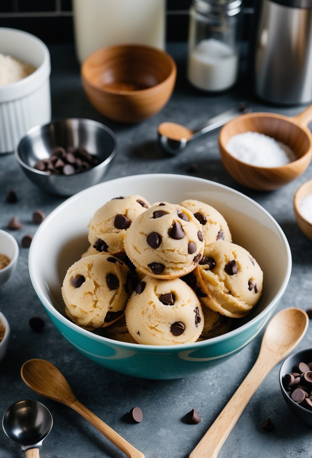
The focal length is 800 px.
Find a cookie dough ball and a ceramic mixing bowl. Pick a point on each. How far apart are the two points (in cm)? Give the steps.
Cookie dough ball: pixel (165, 241), depth ≈ 62.7 cm
Ceramic mixing bowl: pixel (159, 190), depth ≈ 73.1 cm
Difference in the image plane ≈ 4.5 cm
Depth difference = 73.1 - 62.7 = 10.4 cm
Distance = √(difference in the image plane² + depth difference²) = √(4.5² + 10.4²) = 11.3 cm
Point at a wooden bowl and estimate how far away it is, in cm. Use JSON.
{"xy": [128, 81], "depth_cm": 97.2}
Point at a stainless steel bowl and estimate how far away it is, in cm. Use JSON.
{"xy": [66, 139], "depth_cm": 87.6}
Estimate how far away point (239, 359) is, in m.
0.691
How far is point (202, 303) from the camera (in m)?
0.660
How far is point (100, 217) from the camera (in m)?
0.684
